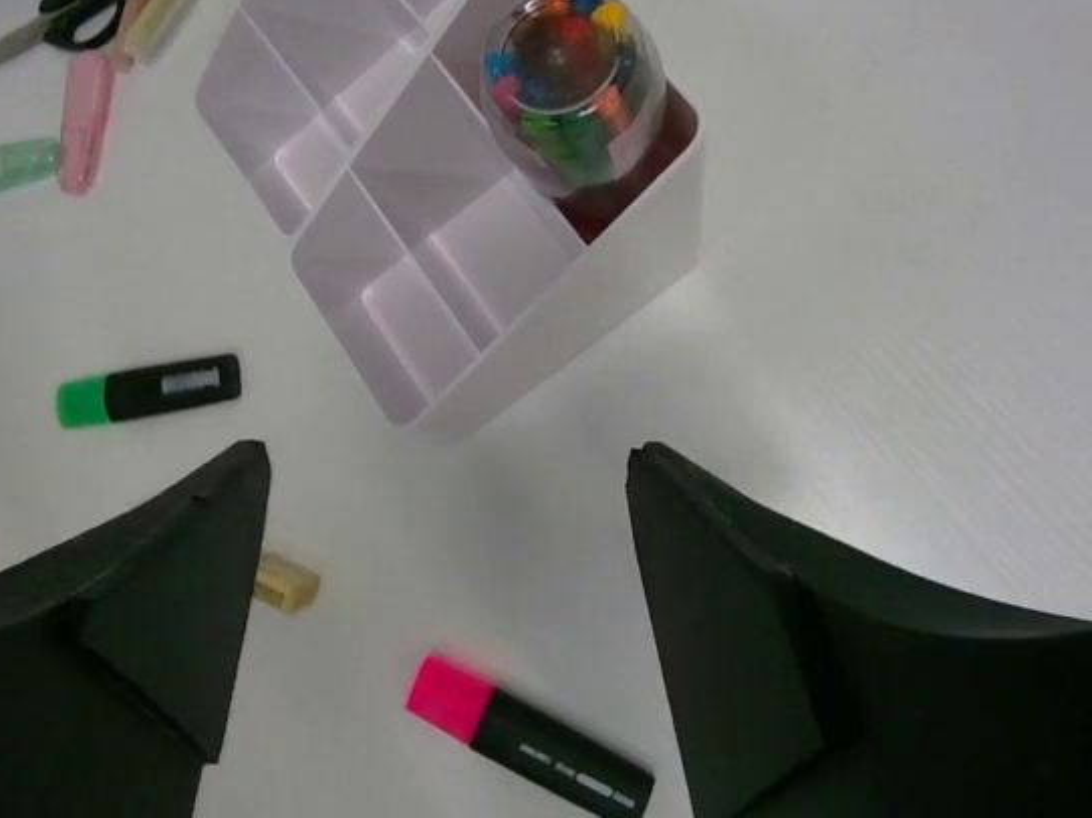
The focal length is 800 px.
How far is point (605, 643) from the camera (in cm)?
33.3
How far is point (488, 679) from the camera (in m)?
0.344
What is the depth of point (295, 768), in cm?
36.2
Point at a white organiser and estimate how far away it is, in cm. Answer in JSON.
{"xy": [458, 289], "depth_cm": 37.7}
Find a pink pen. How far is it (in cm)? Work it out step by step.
Position in the image: (91, 77)
Opposite edges: (76, 195), (94, 53)
Size in the image = √((94 - 76)² + (195 - 53)²) = 143 px
Real size ≈ 8.6 cm
Distance from the camera = focal length × real size / size in the image = 800 × 8.6 / 143 = 48.1 cm
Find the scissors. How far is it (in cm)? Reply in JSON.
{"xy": [69, 7], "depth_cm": 48.0}
